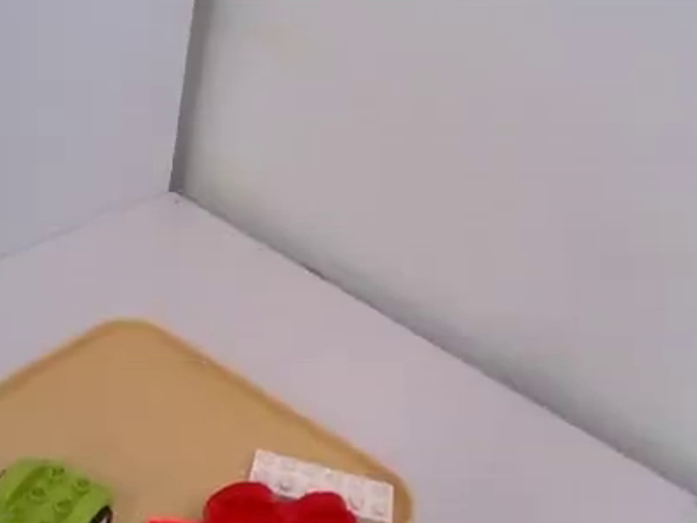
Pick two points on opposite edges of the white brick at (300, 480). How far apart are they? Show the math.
Physical size ≈ 9.7 cm
Opposite edges: (250, 467), (392, 506)
Size in pixels = √((392 − 250)² + (506 − 467)²) = 147 px
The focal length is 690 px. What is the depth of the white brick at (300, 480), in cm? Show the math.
Distance from the camera = focal length × physical size / size in pixels = 690 × 9.7 / 147 = 45.5 cm
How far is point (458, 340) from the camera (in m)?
0.650
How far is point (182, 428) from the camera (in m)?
0.462
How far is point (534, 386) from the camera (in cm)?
63.0
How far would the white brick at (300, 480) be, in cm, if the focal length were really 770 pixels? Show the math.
Distance from the camera = focal length × physical size / size in pixels = 770 × 9.7 / 147 = 50.8 cm
